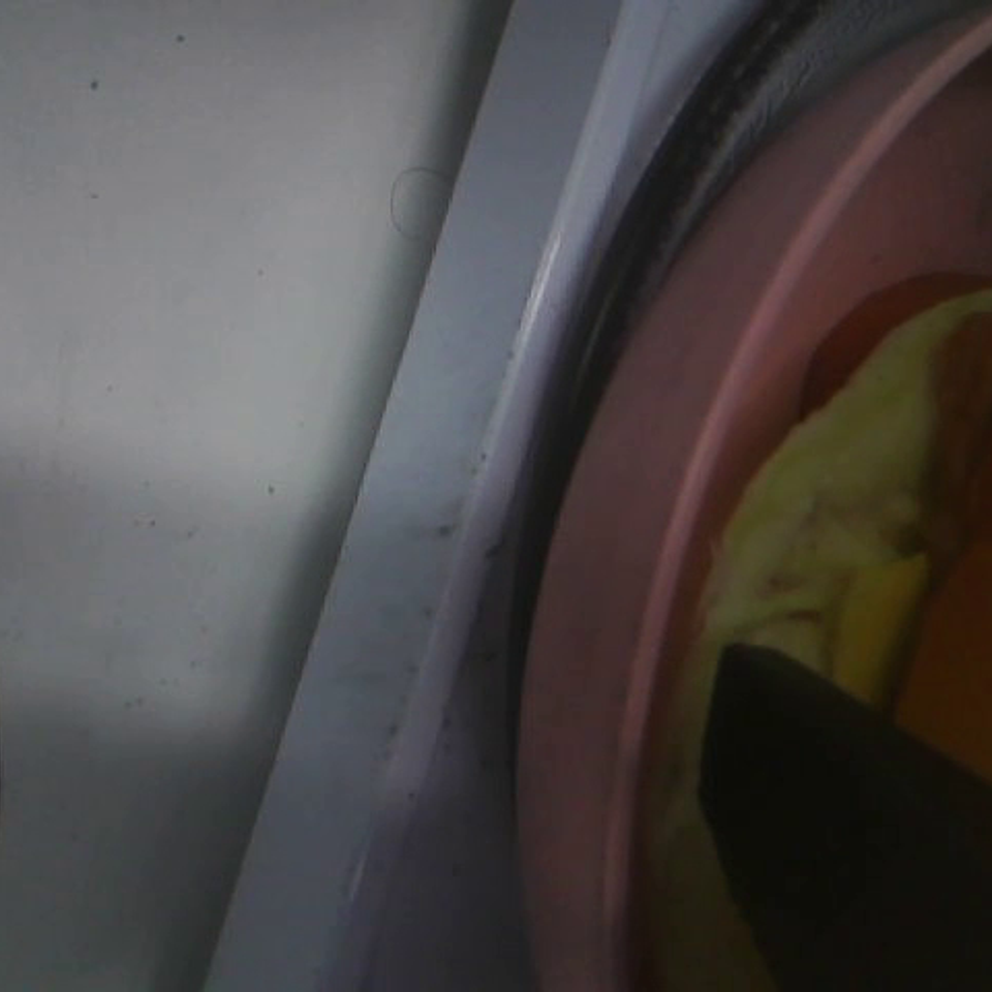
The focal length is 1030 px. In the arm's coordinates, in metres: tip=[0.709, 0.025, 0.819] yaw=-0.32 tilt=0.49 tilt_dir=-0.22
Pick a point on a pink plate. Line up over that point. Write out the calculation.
Pink plate: at (887, 187)
Going straight down, the gripper lands at: (158, 527)
Error right in the image ~ 0.102 m
Error up in the image ~ 0.058 m
Image right, in the arm's axes = (cos(yaw), sin(yaw)) = (cos(-0.32), sin(-0.32)) = (0.949, -0.315)
Image up, in the arm's axes = (-sin(yaw), cos(yaw)) = (0.315, 0.949)
Move = error right * image right + error up * image up = 0.102 * (0.949, -0.315) + 0.058 * (0.315, 0.949) = (0.115, 0.023) m
Target = tip + move = (0.709, 0.025) + (0.115, 0.023) = (0.824, 0.048) m
Distance to move = sqrt(0.115**2 + 0.023**2) = 0.117 m
Lined up before the move (within 0.02 m)? 0.117 >= 0.02, so no
